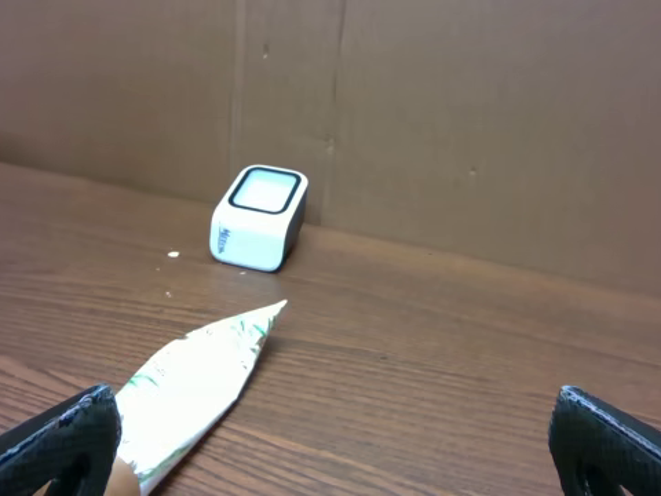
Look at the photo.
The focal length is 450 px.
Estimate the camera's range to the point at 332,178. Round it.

The depth is 25 in.

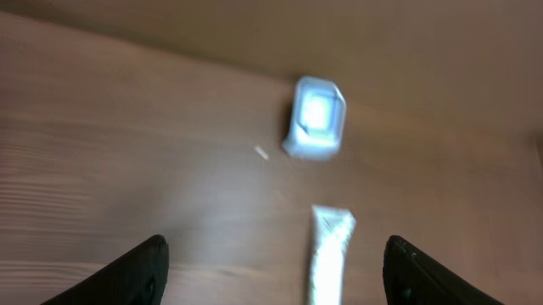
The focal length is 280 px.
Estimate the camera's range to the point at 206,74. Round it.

The depth is 21 in.

